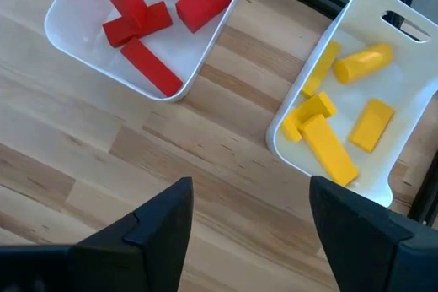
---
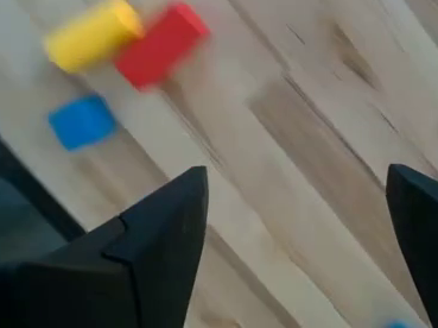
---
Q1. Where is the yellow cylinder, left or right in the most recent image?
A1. left

